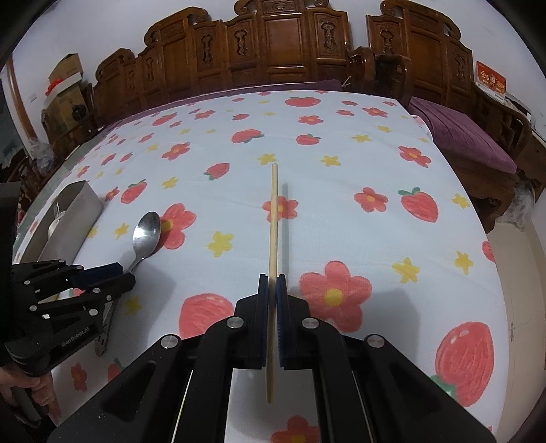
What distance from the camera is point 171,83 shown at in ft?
3.384

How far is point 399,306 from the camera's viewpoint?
13.0 centimetres

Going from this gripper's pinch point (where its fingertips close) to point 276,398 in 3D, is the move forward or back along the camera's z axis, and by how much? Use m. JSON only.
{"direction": "back", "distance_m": 0.025}

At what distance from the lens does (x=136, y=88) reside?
1067 millimetres

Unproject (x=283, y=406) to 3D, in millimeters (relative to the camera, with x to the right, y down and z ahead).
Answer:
(7, 114, 100)

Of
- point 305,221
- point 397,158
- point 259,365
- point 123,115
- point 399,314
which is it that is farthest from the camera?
point 123,115

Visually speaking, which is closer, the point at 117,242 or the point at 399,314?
the point at 399,314

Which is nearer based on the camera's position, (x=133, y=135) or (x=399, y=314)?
(x=399, y=314)

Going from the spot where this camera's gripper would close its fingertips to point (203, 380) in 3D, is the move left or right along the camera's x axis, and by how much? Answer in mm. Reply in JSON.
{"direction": "left", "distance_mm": 21}

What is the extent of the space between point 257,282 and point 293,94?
1.550 ft

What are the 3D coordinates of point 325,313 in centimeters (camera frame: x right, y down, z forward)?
(3.8, 6.0, 13.8)

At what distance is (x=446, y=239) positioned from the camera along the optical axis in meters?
0.156

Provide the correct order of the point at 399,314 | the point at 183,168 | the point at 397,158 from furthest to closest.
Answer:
the point at 183,168 → the point at 397,158 → the point at 399,314

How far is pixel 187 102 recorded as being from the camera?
0.961 metres

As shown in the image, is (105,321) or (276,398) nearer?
(276,398)

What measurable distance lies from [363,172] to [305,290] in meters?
0.160

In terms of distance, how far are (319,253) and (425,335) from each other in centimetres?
11.3

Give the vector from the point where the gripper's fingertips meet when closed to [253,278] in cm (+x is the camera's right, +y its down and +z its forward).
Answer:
(-1.5, 0.2, 3.3)

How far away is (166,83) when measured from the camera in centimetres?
103.4

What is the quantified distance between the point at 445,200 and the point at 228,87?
123.5cm

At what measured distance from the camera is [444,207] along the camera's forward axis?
0.590 feet

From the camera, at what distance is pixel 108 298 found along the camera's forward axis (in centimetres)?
12.7

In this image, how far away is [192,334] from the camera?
5.40 inches

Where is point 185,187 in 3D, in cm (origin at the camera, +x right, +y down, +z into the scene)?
(-11.1, -5.5, 25.0)

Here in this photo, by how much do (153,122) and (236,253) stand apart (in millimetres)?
570

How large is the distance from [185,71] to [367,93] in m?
1.139

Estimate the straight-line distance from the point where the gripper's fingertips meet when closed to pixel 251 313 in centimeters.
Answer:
4.2
